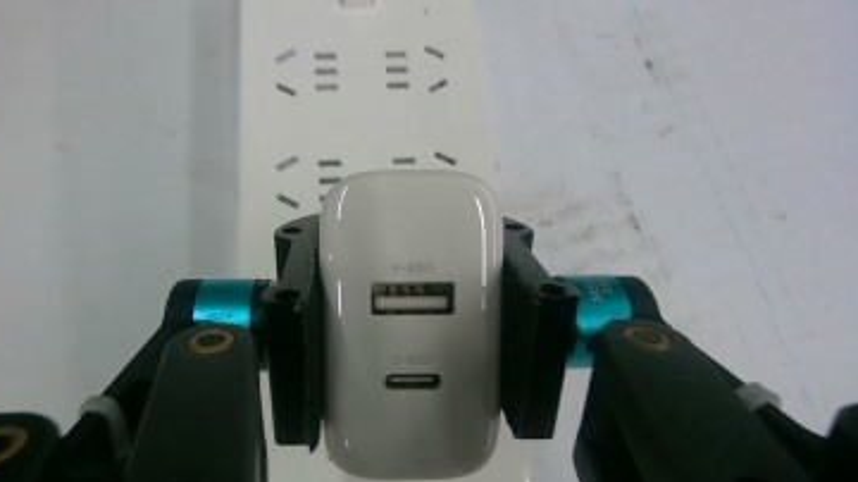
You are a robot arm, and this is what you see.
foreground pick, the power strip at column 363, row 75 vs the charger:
The charger
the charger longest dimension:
58 millimeters
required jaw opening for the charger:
32 millimeters
